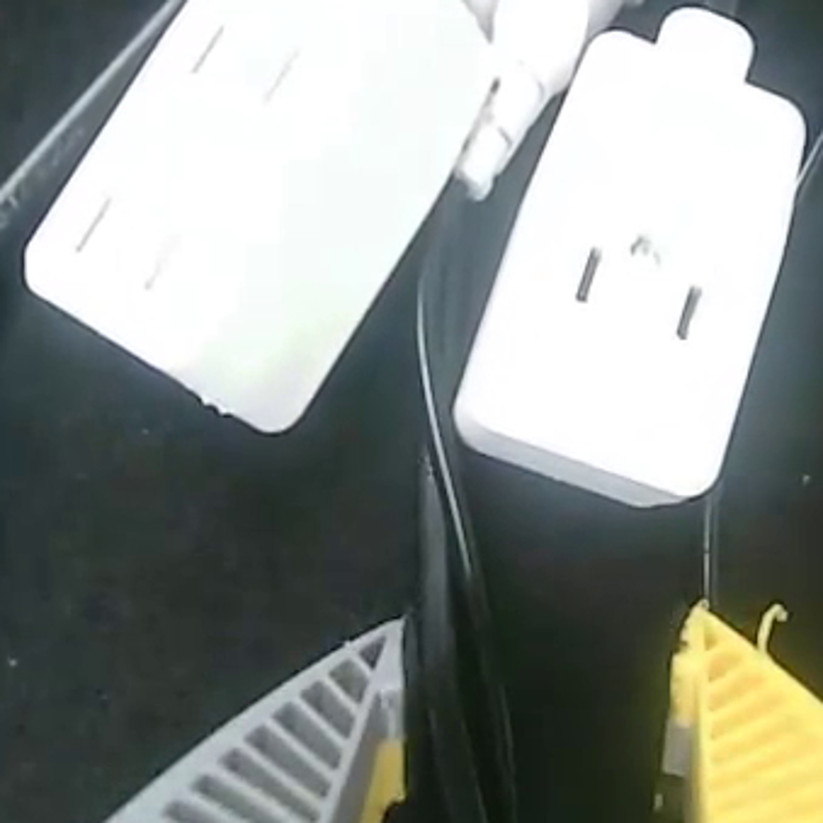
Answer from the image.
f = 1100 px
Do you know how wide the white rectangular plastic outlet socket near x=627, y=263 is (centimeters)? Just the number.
3.1
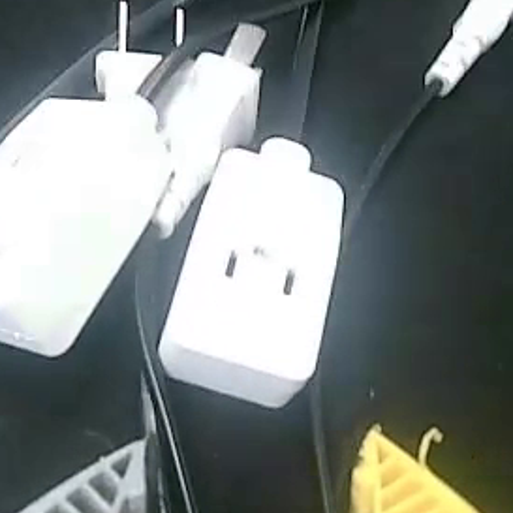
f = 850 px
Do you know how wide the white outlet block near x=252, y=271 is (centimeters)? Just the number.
3.0
